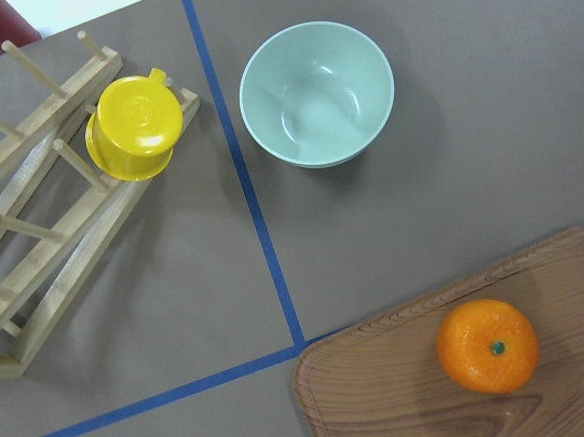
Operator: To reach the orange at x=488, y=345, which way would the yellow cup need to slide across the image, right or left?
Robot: right
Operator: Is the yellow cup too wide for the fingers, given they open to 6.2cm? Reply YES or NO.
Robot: YES
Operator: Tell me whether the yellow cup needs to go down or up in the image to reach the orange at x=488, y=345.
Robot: down
